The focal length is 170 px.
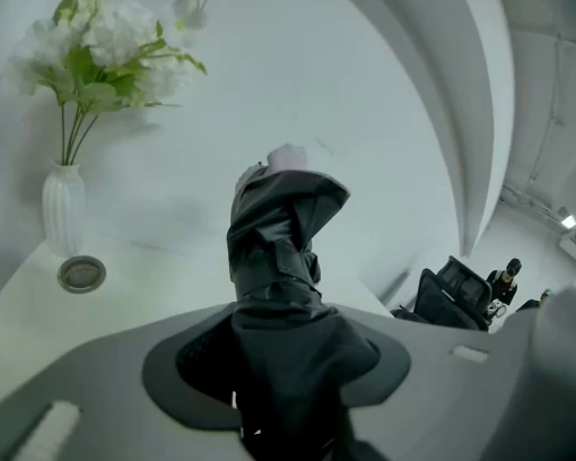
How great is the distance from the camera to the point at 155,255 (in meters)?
0.22

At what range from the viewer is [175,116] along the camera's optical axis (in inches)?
6.61

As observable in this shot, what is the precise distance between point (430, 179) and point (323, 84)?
570 millimetres

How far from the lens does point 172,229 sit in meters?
0.24

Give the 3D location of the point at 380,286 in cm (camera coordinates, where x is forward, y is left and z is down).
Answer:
(80.6, -46.9, 28.7)

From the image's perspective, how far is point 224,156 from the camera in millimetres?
225

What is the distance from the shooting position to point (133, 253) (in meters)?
0.20

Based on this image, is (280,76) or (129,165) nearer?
(129,165)

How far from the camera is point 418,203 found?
565 mm

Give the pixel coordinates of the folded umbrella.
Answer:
(280,236)

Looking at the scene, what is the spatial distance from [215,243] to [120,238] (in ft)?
0.52

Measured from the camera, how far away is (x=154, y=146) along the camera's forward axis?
6.83 inches

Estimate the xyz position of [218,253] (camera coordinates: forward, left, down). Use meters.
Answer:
(0.302, 0.129, 0.045)

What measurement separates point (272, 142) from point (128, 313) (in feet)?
0.98

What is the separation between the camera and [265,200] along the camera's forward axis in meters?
0.10

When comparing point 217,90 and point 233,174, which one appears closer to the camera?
point 217,90

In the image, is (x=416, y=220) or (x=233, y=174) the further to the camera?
(x=416, y=220)

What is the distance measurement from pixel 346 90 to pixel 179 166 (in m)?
0.31

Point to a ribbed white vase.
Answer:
(61,207)
